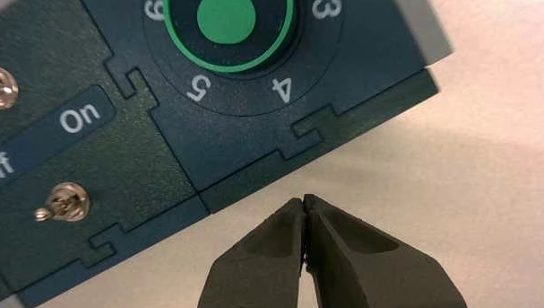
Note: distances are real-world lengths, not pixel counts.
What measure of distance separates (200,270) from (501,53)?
224mm

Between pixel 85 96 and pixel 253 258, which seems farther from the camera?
pixel 85 96

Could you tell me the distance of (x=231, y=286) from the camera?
2.95 inches

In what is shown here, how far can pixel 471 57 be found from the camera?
8.07 inches

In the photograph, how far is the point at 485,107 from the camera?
21.0cm

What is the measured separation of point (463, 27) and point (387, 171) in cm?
9.0

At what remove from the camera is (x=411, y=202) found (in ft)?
0.744

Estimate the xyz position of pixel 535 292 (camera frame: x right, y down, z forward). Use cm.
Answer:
(15.9, 8.4, 22.7)

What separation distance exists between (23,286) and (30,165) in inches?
2.37

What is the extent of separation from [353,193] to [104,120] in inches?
5.66

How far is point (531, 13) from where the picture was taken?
0.196 meters

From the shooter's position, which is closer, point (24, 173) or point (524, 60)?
point (24, 173)

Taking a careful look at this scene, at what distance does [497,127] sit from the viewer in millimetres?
211

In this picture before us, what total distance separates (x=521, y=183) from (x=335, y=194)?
0.107 metres

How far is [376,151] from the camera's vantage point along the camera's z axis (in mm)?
223

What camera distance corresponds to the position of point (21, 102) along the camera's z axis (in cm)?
16.2

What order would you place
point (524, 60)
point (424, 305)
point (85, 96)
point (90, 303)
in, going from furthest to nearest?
1. point (90, 303)
2. point (524, 60)
3. point (85, 96)
4. point (424, 305)

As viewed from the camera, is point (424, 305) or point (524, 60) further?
point (524, 60)

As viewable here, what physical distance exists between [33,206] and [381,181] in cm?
18.0

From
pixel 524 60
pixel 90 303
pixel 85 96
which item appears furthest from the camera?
pixel 90 303

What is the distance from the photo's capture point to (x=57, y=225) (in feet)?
0.569

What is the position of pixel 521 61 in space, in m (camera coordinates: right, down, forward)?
(0.136, -0.051, 0.202)

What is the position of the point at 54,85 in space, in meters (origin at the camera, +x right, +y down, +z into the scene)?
(-0.090, -0.028, 0.158)
